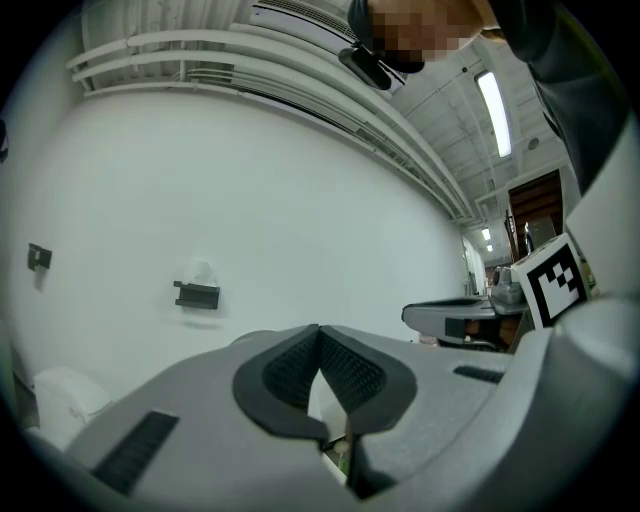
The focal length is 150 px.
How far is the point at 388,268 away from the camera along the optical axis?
1118 mm

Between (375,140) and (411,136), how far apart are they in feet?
1.34

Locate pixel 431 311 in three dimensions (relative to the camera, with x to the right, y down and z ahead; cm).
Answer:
(11.8, 6.1, 12.9)

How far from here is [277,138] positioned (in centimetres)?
93.6

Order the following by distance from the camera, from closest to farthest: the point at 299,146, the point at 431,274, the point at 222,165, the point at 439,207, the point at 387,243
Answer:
1. the point at 222,165
2. the point at 299,146
3. the point at 387,243
4. the point at 431,274
5. the point at 439,207

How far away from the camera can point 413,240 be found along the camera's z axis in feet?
4.68

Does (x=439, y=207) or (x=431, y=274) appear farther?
(x=439, y=207)

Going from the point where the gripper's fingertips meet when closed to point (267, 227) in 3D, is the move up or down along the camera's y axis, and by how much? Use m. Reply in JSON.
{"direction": "up", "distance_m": 0.186}

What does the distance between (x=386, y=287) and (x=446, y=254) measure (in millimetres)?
1663

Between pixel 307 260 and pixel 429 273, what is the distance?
145.9 centimetres

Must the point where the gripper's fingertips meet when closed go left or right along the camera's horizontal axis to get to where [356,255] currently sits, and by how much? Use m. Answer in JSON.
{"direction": "right", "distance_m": 0.251}

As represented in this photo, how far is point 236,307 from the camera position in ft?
1.97

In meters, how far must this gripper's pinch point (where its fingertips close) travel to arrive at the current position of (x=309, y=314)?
0.69

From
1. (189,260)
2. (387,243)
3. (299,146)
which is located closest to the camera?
(189,260)

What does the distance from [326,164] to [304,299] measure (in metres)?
1.00

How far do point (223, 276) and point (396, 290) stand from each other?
1.18m

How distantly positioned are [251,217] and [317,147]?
2.786ft

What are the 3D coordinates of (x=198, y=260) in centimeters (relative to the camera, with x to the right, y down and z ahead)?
(-48.1, 3.1, 51.8)

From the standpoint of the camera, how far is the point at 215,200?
659 mm

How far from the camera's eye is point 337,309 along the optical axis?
82.8cm

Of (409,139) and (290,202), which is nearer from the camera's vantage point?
(290,202)

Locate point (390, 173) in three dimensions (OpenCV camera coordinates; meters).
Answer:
(0.865, -0.947, 1.577)

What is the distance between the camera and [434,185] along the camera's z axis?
6.182 feet

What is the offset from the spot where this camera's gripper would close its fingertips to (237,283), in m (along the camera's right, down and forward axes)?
(-0.369, 0.085, 0.519)

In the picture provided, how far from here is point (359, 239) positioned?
104.0 centimetres

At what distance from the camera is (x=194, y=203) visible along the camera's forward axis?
0.61 meters

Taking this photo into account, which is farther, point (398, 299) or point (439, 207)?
point (439, 207)
